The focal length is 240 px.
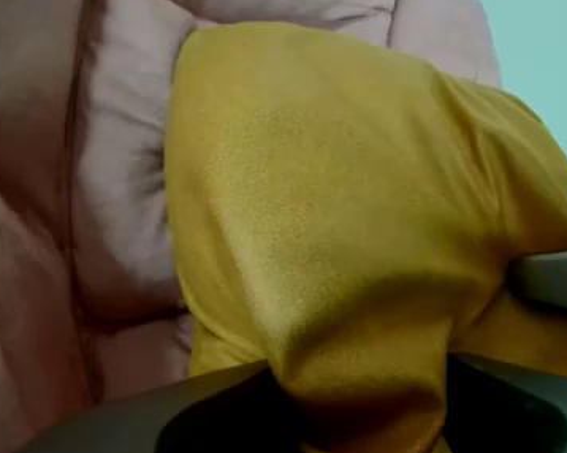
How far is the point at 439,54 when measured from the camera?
23.4 cm

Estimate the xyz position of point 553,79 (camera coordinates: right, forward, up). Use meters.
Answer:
(0.719, 0.341, 0.463)

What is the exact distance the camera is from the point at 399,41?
258 mm

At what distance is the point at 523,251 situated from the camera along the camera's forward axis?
0.10 meters

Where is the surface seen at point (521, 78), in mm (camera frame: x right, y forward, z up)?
(605, 383, 438)

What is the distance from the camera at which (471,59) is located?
22.0 centimetres

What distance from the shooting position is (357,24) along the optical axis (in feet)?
0.78

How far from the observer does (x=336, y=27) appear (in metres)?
0.23

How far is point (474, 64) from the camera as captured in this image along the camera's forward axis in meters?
0.22

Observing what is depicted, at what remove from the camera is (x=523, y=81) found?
382mm

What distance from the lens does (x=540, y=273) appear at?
67mm

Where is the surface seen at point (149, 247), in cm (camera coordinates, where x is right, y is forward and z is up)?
(-11.0, 19.5, -1.6)
